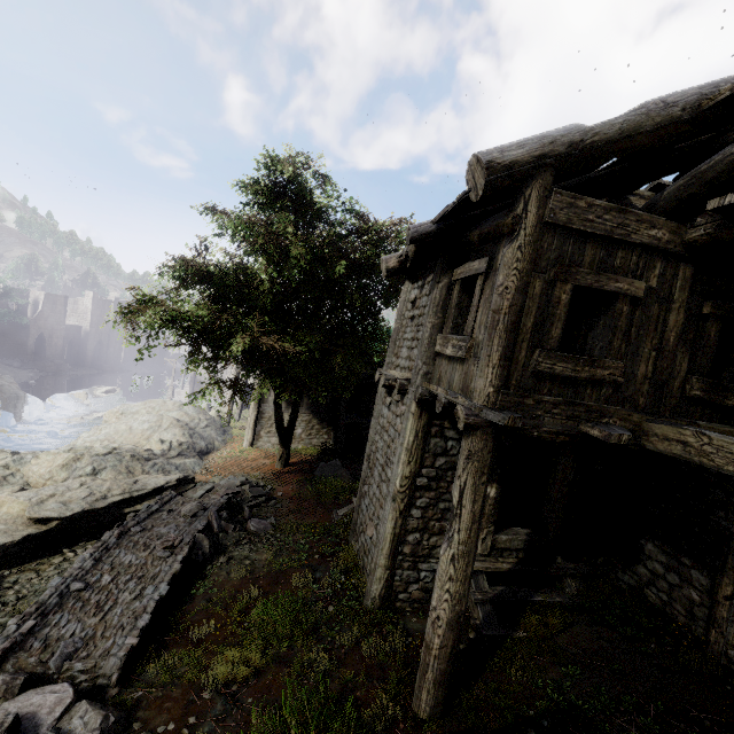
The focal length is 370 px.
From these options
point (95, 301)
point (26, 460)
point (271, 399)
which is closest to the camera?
point (26, 460)

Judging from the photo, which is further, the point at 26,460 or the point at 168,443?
the point at 168,443

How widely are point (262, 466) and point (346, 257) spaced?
11162mm

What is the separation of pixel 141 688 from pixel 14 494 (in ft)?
26.5

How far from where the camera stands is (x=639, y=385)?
522 cm

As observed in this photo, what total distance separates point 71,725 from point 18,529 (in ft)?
21.2

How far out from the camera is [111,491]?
1161 centimetres

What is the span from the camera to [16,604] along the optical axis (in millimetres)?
7328

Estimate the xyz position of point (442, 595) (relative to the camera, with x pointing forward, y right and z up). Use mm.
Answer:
(4820, 987, -3005)

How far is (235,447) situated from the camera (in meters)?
22.2

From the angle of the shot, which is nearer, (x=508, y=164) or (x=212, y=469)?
(x=508, y=164)

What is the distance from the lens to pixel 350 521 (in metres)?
11.4

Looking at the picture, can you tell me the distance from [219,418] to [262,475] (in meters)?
14.2

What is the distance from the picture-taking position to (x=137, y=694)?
17.8 feet

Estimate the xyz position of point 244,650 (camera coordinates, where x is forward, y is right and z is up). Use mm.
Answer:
(6211, -2067, -4804)

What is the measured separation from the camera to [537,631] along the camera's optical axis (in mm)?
6102

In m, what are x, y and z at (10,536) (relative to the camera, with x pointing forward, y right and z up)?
(8.76, -8.50, -4.04)

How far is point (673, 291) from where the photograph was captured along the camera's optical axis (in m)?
5.13

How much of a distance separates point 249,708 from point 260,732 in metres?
0.97

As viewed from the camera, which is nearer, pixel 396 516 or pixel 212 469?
pixel 396 516

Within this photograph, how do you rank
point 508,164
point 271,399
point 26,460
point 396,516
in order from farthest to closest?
point 271,399 → point 26,460 → point 396,516 → point 508,164

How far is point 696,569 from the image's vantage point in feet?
20.5

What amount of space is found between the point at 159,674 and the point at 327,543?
186 inches
